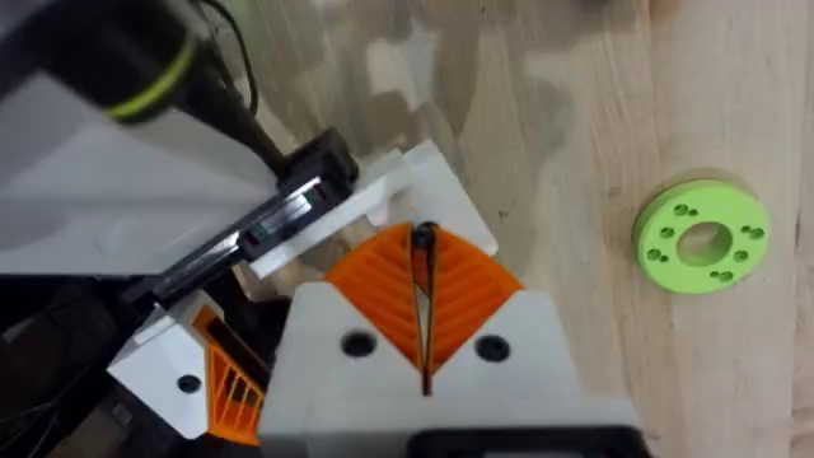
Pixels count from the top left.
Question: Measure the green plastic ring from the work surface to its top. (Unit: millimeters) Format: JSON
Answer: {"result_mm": 21}

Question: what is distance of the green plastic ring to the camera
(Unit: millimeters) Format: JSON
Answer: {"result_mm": 333}

